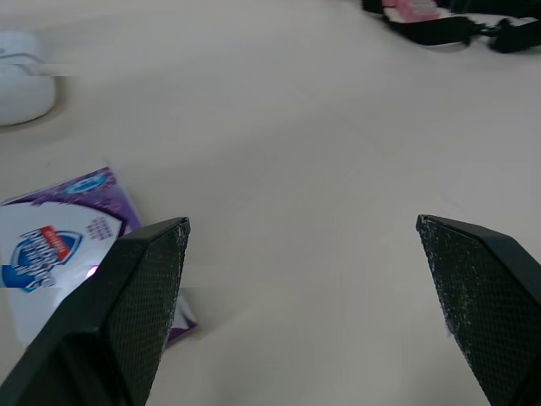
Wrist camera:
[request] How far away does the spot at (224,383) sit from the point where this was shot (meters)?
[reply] Around 0.108 m
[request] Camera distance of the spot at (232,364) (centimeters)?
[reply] Around 11.7 cm
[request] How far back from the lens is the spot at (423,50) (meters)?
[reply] Around 0.381 m
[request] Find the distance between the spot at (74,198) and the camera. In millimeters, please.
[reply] Around 190 mm
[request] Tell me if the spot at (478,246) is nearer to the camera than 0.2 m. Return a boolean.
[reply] True
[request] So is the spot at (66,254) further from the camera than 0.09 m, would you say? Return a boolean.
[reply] True
